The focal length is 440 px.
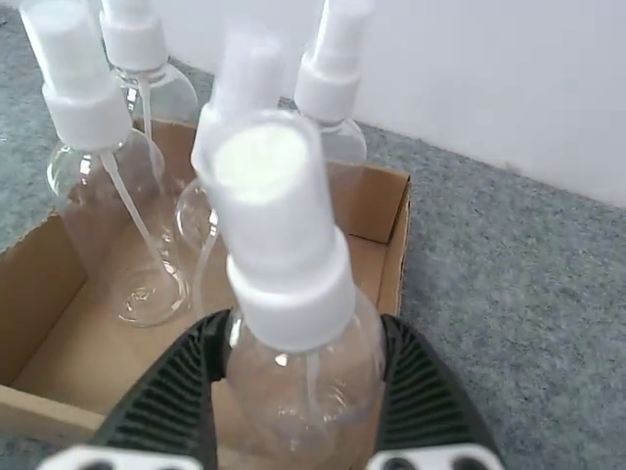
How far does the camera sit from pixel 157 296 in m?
0.230

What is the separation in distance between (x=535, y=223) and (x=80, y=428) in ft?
0.949

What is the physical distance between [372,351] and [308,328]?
2.5 cm

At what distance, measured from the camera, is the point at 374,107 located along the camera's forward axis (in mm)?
353

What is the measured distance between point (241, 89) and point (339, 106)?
5.2 centimetres

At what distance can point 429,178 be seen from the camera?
1.070 ft

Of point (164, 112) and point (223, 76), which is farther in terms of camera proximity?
point (164, 112)

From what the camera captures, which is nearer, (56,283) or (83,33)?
(83,33)

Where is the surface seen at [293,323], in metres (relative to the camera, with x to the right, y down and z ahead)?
(-0.005, 0.016, 0.081)

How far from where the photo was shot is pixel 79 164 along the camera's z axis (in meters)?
0.155

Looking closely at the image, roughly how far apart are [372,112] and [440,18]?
8.6 cm

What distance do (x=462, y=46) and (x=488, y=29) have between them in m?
0.019

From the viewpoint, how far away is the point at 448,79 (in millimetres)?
319

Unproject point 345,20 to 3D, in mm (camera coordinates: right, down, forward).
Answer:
(8, -71, 145)

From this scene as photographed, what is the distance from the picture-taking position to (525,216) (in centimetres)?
31.1

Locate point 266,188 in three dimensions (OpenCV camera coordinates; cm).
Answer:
(-0.8, -0.7, 6.1)

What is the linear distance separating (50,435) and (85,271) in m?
0.088

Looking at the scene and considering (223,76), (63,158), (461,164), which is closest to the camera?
(223,76)

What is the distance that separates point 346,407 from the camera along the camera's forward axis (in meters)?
0.106

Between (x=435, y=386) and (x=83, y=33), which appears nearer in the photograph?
(x=435, y=386)

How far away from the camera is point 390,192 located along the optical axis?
24.0 centimetres

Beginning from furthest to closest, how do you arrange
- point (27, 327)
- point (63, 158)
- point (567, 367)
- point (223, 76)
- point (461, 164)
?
point (461, 164) > point (567, 367) > point (27, 327) > point (63, 158) > point (223, 76)

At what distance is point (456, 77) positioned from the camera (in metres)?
0.315
